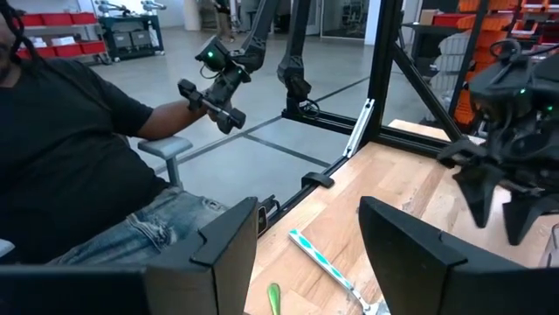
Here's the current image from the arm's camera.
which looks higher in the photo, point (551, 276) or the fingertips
the fingertips
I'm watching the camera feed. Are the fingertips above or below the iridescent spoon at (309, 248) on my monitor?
above
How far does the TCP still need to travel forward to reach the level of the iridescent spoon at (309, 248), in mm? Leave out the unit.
234
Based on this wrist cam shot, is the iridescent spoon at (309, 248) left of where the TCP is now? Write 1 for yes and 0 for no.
0
